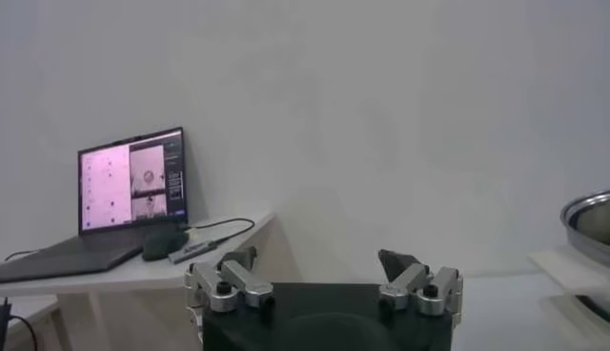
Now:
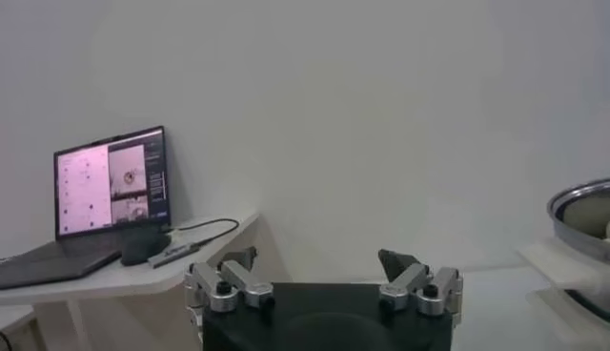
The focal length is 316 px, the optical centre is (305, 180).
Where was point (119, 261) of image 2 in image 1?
[140, 257]
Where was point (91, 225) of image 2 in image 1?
[112, 221]
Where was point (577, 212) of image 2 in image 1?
[591, 219]
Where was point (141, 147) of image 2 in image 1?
[161, 147]
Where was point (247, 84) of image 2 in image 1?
[264, 87]
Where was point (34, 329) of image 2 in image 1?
[56, 319]
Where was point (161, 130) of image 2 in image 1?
[180, 131]
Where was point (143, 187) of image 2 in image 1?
[162, 186]
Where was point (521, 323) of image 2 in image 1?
[533, 330]
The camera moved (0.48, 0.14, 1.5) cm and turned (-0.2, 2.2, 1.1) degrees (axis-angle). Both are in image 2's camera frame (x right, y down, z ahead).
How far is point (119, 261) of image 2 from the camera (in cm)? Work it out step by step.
In image 1: (140, 257)
Lens distortion: small
Without the rotation = (140, 257) rotated by (0.2, -2.2, -1.1) degrees = (126, 261)
Disparity in x = 126 - 119 = 7 px, too small to triangulate
Depth ~ 58.5 cm
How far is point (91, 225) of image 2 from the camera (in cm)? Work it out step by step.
In image 1: (112, 221)
Lens distortion: small
Without the rotation = (112, 221) rotated by (0.2, -2.2, -1.1) degrees = (96, 225)
Disparity in x = 96 - 91 = 5 px, too small to triangulate
Depth ~ 85.9 cm
